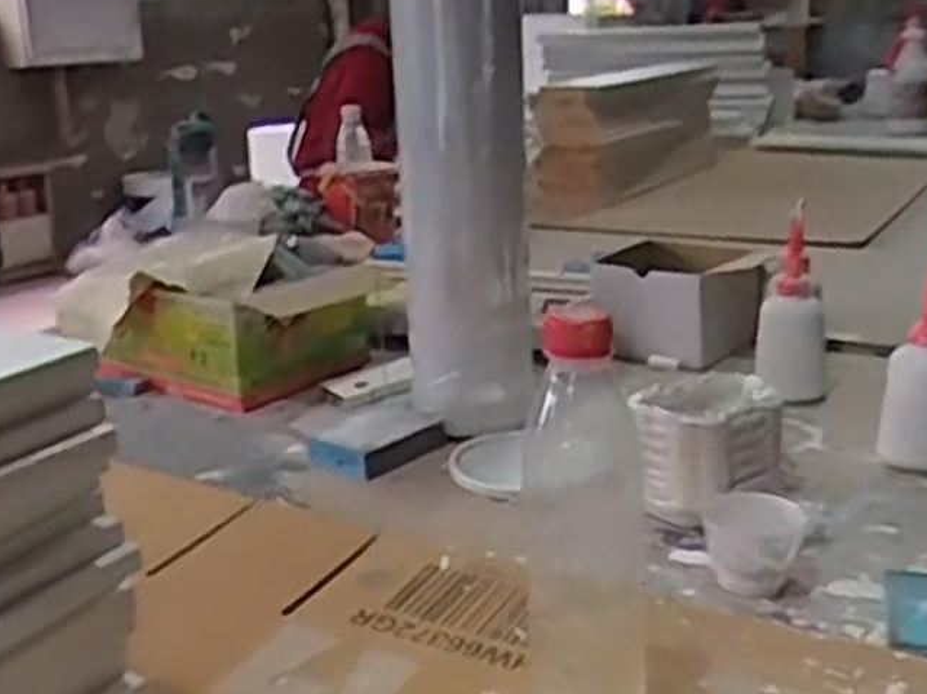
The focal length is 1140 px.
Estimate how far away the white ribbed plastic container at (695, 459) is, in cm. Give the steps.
Edge pixels: (698, 374), (698, 525)
Physical span ~ 11.2 cm
Span in pixels = 525 - 374 = 151 px
Depth = focal length * physical span / span in pixels = 1140 * 11.2 / 151 = 84.6 cm
